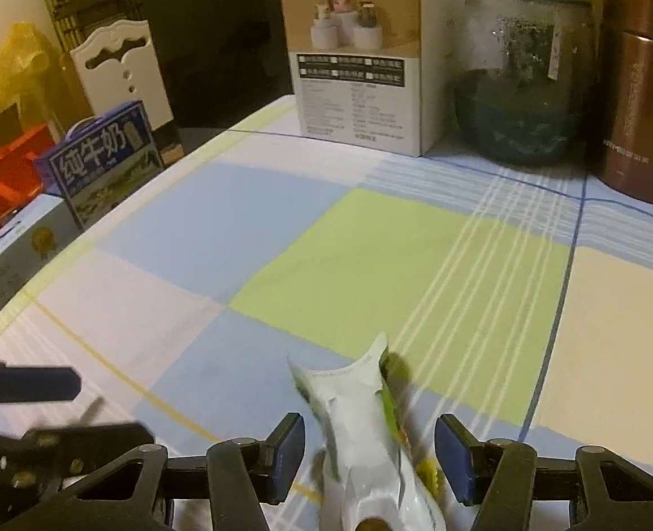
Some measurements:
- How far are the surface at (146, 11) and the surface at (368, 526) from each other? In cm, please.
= 89.1
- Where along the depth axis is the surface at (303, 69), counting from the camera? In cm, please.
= 37.2
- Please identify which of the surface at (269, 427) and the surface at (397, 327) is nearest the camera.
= surface at (269, 427)
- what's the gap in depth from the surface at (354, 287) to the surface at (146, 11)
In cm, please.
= 42.8
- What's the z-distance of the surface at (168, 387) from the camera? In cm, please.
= 20.4
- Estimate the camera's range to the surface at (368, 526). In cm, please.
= 10.0
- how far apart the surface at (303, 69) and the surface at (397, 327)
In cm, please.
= 27.4
